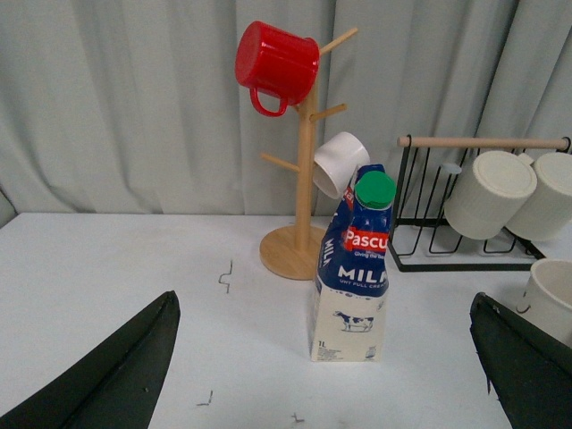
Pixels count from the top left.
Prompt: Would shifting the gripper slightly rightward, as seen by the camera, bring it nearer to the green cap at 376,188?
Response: yes

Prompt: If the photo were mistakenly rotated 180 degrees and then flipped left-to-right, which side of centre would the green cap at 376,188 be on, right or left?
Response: right

